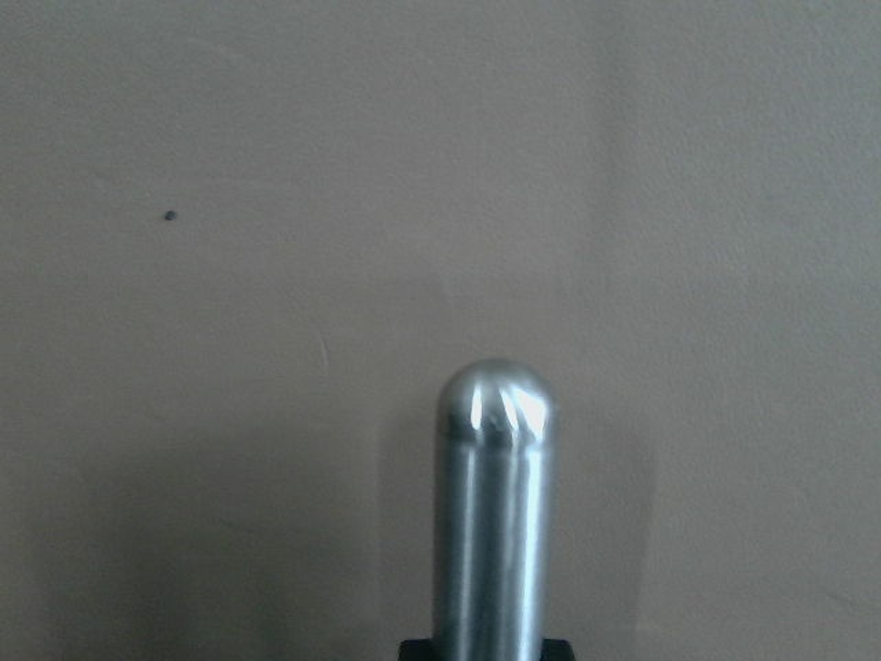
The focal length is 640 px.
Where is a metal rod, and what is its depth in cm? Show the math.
Pixel: (493, 462)
Opposite edges: (436, 509), (549, 511)
Size in the image = √((549 − 436)² + (511 − 509)²) = 113 px
Real size ≈ 2.8 cm
Distance from the camera = focal length × real size / size in the image = 640 × 2.8 / 113 = 15.9 cm
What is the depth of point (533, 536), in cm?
15.9
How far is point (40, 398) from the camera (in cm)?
17.5
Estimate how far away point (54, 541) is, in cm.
18.9
